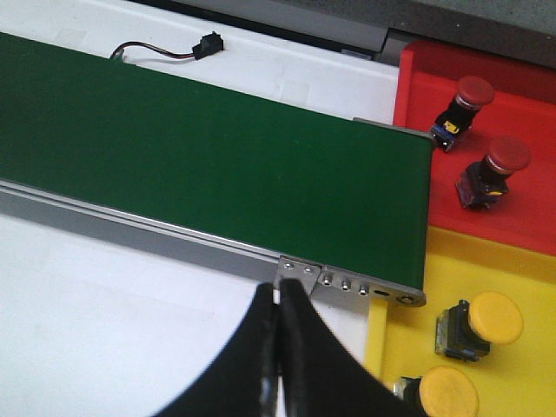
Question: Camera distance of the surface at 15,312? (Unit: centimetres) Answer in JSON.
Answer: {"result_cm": 35.1}

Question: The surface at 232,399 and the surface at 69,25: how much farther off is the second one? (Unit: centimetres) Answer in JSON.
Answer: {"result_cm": 46.5}

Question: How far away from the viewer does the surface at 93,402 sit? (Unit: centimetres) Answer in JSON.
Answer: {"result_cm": 32.3}

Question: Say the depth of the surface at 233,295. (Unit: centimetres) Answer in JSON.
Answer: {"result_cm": 37.6}

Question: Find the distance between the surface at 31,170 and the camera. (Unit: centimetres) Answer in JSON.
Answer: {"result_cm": 34.0}

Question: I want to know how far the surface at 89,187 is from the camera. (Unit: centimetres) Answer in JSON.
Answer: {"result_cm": 33.8}

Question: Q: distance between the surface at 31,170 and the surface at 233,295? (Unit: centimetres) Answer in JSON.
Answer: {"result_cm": 19.2}

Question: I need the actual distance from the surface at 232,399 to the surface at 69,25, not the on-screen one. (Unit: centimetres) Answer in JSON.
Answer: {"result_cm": 57.9}

